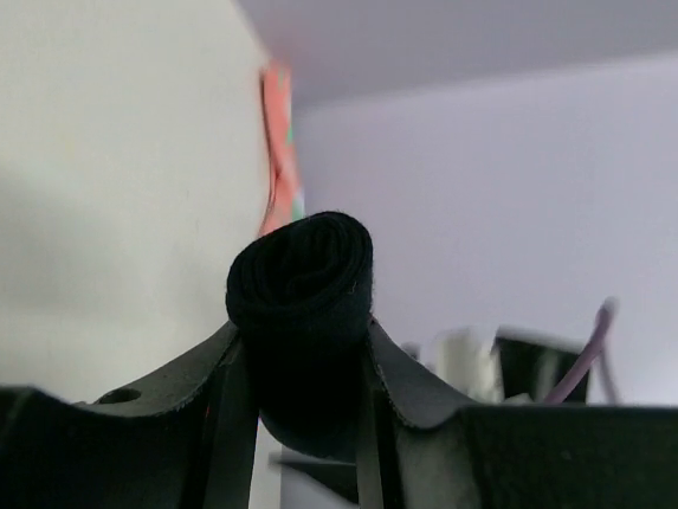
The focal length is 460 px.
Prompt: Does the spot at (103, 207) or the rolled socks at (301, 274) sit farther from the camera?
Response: the spot at (103, 207)

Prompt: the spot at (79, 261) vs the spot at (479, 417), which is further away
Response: the spot at (79, 261)

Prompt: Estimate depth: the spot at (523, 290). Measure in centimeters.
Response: 66.1 cm

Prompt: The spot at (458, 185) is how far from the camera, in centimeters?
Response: 72.1 cm

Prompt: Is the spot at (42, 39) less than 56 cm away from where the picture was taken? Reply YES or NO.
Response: YES

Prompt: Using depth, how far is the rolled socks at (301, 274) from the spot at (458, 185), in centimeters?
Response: 64.2 cm

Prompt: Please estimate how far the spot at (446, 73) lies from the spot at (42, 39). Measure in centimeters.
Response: 60.4 cm

